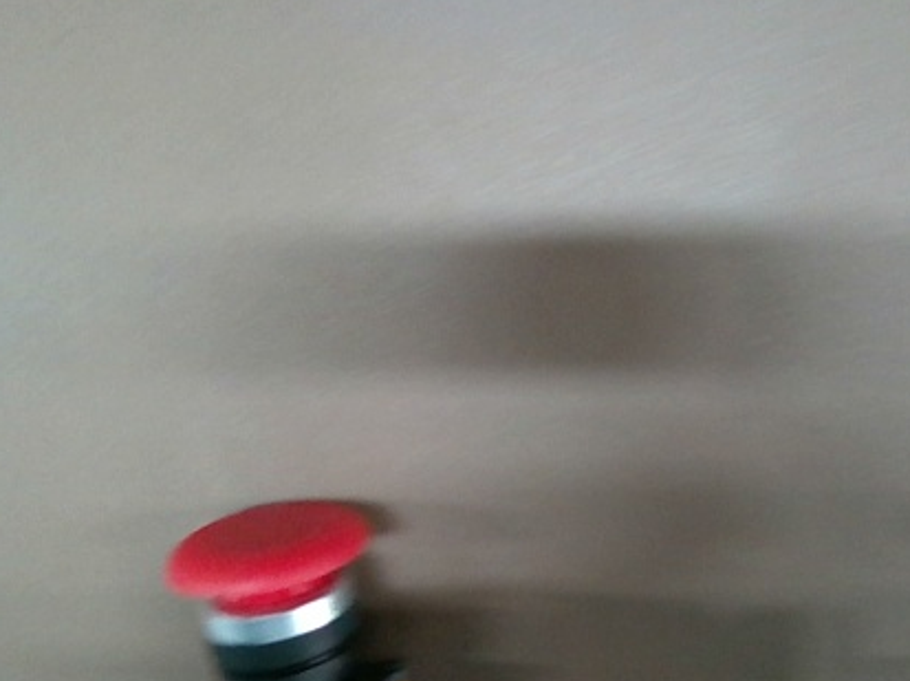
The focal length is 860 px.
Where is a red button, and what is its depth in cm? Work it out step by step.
Pixel: (272, 565)
Endpoints: (165, 578), (370, 537)
Apparent size = √((370 - 165)² + (578 - 537)²) = 209 px
True size ≈ 4.0 cm
Distance from the camera = focal length · true size / apparent size = 860 · 4.0 / 209 = 16.5 cm
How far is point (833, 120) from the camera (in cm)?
16.6
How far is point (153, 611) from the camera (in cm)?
19.7
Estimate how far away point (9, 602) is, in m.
0.199
